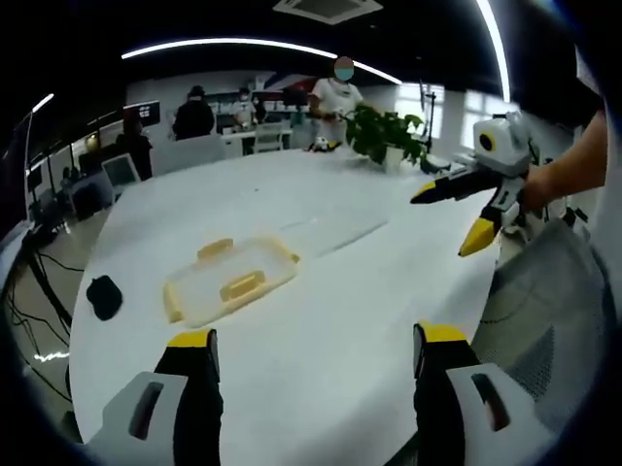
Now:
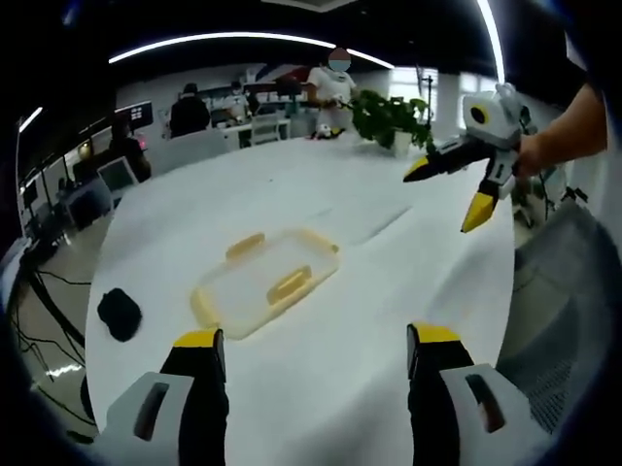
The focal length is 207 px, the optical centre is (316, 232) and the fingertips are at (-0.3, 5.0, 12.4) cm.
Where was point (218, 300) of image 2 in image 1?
[184, 294]
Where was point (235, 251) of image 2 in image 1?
[205, 253]
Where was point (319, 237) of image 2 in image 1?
[282, 246]
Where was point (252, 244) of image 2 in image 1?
[220, 248]
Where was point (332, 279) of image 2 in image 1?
[289, 285]
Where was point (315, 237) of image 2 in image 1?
[279, 246]
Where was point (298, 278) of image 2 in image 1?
[251, 281]
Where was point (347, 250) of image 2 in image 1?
[309, 261]
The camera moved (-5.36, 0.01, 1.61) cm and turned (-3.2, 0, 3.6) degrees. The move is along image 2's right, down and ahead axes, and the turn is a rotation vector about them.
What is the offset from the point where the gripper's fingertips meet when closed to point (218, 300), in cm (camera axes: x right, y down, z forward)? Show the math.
In image 1: (184, 294)
Lens distortion: too large to triangulate
Depth by eye: about 21.7 cm
Right of the camera: about -11.7 cm
Down from the camera: about 8.1 cm
Offset = (right, down, depth) - fingertips = (-11.7, 8.1, 21.7) - (-0.3, 5.0, 12.4) = (-11.4, 3.1, 9.3) cm
Between the fingers? no
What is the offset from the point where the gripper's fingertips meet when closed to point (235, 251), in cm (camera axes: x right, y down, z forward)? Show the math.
In image 1: (205, 253)
Lens distortion: too large to triangulate
Depth by eye: about 25.5 cm
Right of the camera: about -10.5 cm
Down from the camera: about 2.5 cm
Offset = (right, down, depth) - fingertips = (-10.5, 2.5, 25.5) - (-0.3, 5.0, 12.4) = (-10.2, -2.5, 13.1) cm
Between the fingers? no
